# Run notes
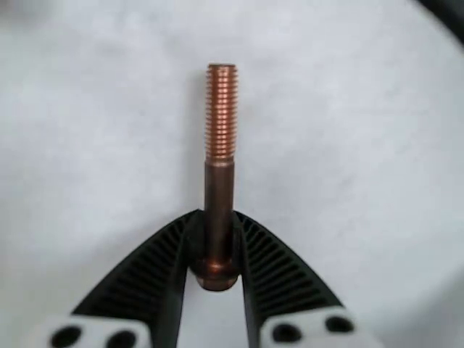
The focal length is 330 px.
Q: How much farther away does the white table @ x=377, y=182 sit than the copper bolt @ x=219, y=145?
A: How much farther the white table @ x=377, y=182 is than the copper bolt @ x=219, y=145 from the camera: 0.044 meters.
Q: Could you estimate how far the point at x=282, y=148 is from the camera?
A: The estimated depth of the point at x=282, y=148 from the camera is 0.134 meters.
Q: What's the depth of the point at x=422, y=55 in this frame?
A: The point at x=422, y=55 lies at roughly 0.130 meters from the camera.
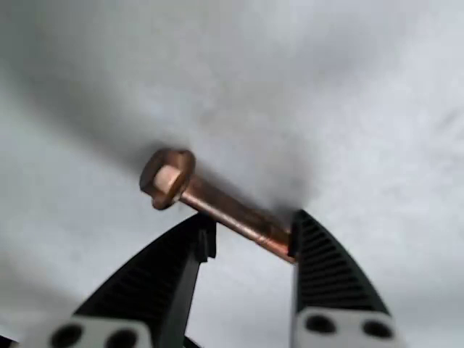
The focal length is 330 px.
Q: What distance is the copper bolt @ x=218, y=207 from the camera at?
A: Measured from the camera, the copper bolt @ x=218, y=207 is 0.119 meters away.
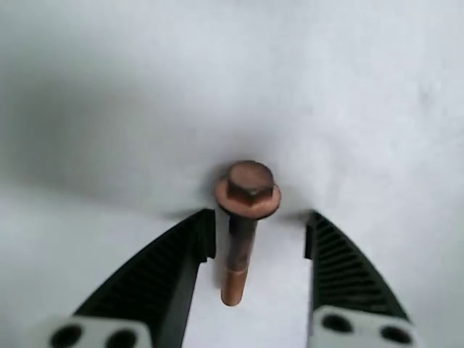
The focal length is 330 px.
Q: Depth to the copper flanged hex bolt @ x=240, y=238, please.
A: The distance from the camera to the copper flanged hex bolt @ x=240, y=238 is 0.128 meters.
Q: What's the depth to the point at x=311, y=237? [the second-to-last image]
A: The camera is separated from the point at x=311, y=237 by 0.111 meters.
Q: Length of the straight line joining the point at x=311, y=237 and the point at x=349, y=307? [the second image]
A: The point at x=349, y=307 lies at a distance from the point at x=311, y=237 of about 0.031 meters.
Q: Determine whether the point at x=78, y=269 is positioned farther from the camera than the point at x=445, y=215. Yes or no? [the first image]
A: No.
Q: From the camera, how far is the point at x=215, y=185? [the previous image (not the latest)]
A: The point at x=215, y=185 sits 0.121 meters from the camera.
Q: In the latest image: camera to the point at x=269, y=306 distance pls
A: The image puts the point at x=269, y=306 at a depth of 0.171 meters.
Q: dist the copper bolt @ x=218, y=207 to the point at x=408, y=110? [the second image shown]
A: distance from the copper bolt @ x=218, y=207 to the point at x=408, y=110 is roughly 0.068 meters
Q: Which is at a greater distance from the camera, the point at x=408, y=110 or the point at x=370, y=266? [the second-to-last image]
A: Of the point at x=408, y=110 and the point at x=370, y=266, the more distant from the viewpoint is the point at x=370, y=266.
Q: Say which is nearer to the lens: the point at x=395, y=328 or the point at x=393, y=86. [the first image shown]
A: Of the two, the point at x=395, y=328 and the point at x=393, y=86, the one nearest the camera is the point at x=393, y=86.
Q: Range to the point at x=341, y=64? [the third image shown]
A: The point at x=341, y=64 lies at roughly 0.102 meters from the camera.
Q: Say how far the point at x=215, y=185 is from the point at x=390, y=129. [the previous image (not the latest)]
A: distance from the point at x=215, y=185 to the point at x=390, y=129 is roughly 0.061 meters
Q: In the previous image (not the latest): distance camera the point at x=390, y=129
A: The camera is separated from the point at x=390, y=129 by 0.096 meters.
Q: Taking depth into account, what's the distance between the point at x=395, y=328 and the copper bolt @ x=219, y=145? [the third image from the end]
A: Measured point to point, the point at x=395, y=328 and the copper bolt @ x=219, y=145 are 0.186 meters apart.
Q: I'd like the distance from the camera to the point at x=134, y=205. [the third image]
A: The depth of the point at x=134, y=205 is 0.134 meters.
